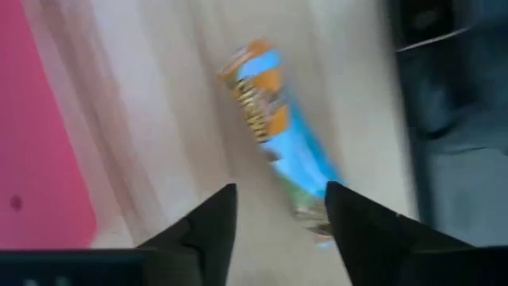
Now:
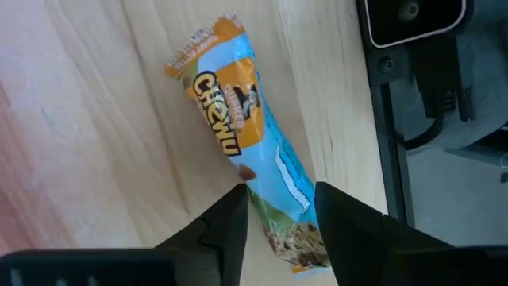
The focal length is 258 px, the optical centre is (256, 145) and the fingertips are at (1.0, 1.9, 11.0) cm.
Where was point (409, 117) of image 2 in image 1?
[434, 114]
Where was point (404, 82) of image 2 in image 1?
[428, 80]
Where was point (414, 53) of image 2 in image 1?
[431, 54]
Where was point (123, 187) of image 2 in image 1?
[191, 161]
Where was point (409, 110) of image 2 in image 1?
[433, 108]
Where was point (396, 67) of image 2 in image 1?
[418, 66]
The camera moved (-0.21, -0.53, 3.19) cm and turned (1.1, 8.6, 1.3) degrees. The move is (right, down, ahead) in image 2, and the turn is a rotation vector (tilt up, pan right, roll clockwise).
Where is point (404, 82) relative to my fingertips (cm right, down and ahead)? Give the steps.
In image 1: (428, 80)
Lens distortion: small
Corrected for the turn = (428, 80) rotated by (-1.1, -8.6, -1.3) degrees = (375, 87)
Shift in x = 375 − 404 = -29 px
Pixels from centre = 375 − 256 = 119 px
Depth = (focal length × move right − pixels from centre × move ahead) / shift = (258 × (-0.21) − 119 × 3.19) / (-29) = (-54.18 − 379.61) / (-29) = -433.79 / (-29) = 15.0 cm
Right of the camera = (x − centre x) × depth / focal length = (404 − 256) × 15.0 / 258 = 8.6 cm
Down from the camera = (y − centre y) × depth / focal length = (82 − 145) × 15.0 / 258 = -3.7 cm
Offset = (right, down, depth) − fingertips = (8.6, -3.7, 15.0) − (1.0, 1.9, 11.0) = (7.6, -5.6, 4.0) cm
Would closing now pinch that exact spot? no
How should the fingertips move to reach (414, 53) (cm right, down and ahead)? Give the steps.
In image 1: (431, 54)
Lens distortion: small
Corrected for the turn = (431, 54) rotated by (-1.1, -8.6, -1.3) degrees = (377, 64)
Shift in x = 377 − 414 = -37 px
Pixels from centre = 377 − 256 = 121 px
Depth = (focal length × move right − pixels from centre × move ahead) / shift = (258 × (-0.21) − 121 × 3.19) / (-37) = (-54.18 − 385.99) / (-37) = -440.17 / (-37) = 11.9 cm
Right of the camera = (x − centre x) × depth / focal length = (414 − 256) × 11.9 / 258 = 7.3 cm
Down from the camera = (y − centre y) × depth / focal length = (53 − 145) × 11.9 / 258 = -4.2 cm
Offset = (right, down, depth) − fingertips = (7.3, -4.2, 11.9) − (1.0, 1.9, 11.0) = (6.3, -6.1, 0.9) cm
Would closing now pinch that exact spot? no
